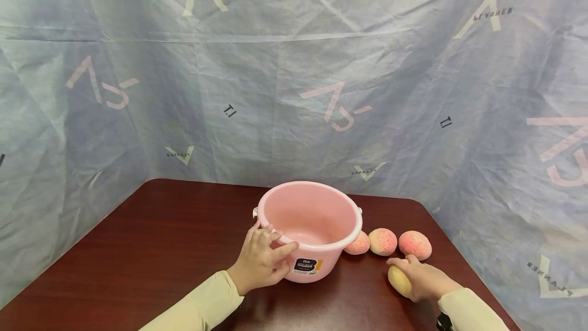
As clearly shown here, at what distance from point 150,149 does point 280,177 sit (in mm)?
437

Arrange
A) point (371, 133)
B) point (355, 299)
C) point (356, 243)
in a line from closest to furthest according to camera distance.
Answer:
point (355, 299), point (356, 243), point (371, 133)

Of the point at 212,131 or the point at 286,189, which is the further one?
the point at 212,131

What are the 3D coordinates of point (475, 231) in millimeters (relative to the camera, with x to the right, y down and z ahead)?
(489, 196, 585)

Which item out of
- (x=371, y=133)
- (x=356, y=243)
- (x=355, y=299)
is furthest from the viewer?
(x=371, y=133)

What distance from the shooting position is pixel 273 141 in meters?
0.650

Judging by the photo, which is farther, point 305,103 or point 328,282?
point 305,103

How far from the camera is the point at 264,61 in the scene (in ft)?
1.690

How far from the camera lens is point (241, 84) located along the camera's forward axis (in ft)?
1.841

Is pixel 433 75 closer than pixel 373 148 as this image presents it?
Yes

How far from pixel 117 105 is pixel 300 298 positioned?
710mm

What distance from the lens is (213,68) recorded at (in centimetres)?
54.0

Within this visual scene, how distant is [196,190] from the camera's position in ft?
2.561

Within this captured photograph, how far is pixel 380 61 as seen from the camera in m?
0.505

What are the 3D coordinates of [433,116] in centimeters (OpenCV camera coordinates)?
(40.3, -15.7, 62.5)

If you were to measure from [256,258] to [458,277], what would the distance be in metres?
0.531

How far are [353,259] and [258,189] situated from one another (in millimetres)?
418

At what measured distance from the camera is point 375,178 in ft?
2.513

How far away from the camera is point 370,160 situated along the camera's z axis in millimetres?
710

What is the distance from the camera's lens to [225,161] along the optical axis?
2.338 ft

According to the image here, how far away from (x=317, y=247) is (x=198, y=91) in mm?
514

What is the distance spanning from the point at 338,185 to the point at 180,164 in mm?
559

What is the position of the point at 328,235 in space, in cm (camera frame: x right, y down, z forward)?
(9.5, 21.2, 59.2)
